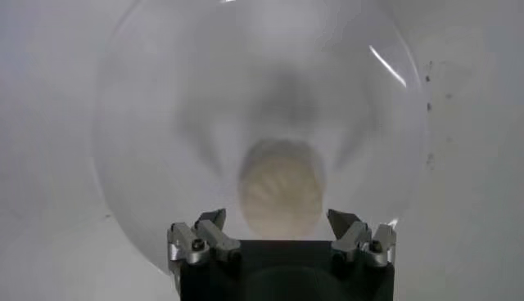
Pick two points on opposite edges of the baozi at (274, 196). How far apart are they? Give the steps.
True size ≈ 8.1 cm
Edge pixels: (241, 196), (321, 196)
Apparent size = 321 − 241 = 80 px
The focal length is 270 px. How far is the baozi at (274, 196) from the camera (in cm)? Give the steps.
Distance = focal length × true size / apparent size = 270 × 8.1 / 80 = 27.3 cm
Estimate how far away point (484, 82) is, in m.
0.298
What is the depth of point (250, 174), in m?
0.270
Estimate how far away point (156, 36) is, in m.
0.240
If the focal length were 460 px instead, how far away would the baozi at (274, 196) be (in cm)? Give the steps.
Distance = focal length × true size / apparent size = 460 × 8.1 / 80 = 46.6 cm
